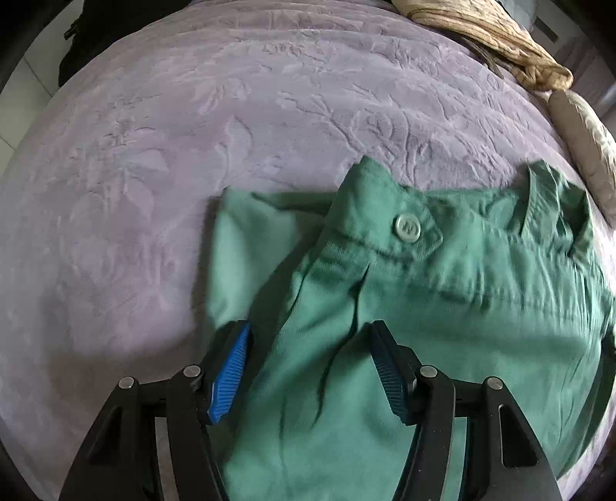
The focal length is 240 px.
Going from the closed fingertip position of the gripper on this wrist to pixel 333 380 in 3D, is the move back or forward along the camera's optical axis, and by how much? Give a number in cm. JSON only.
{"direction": "back", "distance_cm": 3.1}

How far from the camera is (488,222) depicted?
13.1 centimetres

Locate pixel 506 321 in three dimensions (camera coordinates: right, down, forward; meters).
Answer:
(0.129, 0.038, 0.111)

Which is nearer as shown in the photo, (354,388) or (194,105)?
(354,388)

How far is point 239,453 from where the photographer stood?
0.087 m

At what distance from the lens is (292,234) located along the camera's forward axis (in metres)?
0.124

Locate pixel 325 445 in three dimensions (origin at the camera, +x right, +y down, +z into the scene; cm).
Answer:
(0.8, 9.0, 9.1)

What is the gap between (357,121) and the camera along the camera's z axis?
0.151m

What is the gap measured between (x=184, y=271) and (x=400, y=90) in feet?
0.752

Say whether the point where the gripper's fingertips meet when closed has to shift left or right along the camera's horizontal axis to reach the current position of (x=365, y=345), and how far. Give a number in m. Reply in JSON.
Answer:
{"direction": "right", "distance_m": 0.027}

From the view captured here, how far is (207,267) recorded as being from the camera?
12.4 centimetres

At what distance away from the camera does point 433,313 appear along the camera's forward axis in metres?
0.111

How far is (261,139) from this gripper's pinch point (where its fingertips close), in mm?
123

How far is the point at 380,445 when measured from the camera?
0.092 m

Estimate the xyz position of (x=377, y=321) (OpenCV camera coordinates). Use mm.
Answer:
(32, 28, 106)

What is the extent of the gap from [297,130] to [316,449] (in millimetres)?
191

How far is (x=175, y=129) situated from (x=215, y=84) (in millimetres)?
59

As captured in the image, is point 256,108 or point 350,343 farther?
point 256,108

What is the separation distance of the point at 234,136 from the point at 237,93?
5.1 centimetres

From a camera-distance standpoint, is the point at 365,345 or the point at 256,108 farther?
the point at 256,108

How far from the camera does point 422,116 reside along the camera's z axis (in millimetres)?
157

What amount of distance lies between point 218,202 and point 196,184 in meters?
0.022

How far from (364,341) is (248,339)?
54 mm

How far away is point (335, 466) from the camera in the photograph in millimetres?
89

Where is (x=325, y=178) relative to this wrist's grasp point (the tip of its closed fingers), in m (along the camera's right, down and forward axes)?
(0.010, -0.086, 0.009)
